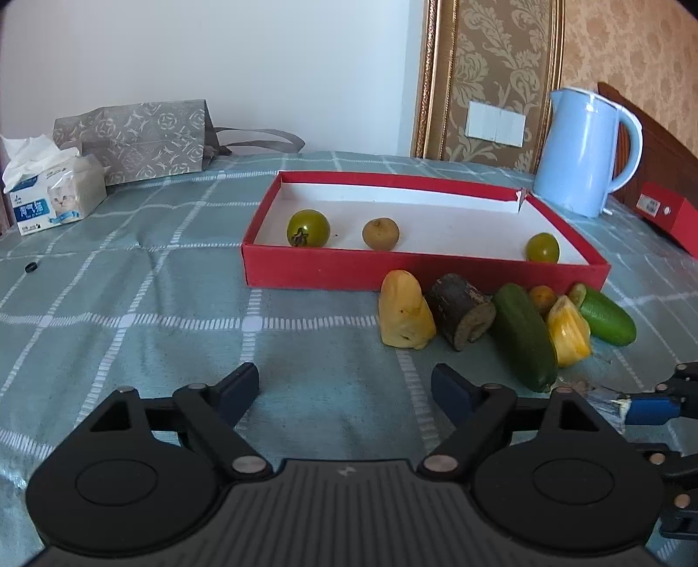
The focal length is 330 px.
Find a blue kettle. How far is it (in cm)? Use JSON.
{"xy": [585, 153], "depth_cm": 42.8}
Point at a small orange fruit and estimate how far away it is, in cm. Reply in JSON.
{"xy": [542, 298], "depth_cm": 20.6}
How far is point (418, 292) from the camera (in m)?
0.179
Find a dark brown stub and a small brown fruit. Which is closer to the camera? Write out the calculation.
Dark brown stub: pixel (460, 311), depth ≈ 17.9 cm
Small brown fruit: pixel (381, 233), depth ≈ 25.7 cm
Compare the depths: 17.9 < 25.7
Closer: dark brown stub
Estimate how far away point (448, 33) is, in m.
0.524
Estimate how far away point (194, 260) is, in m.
0.250
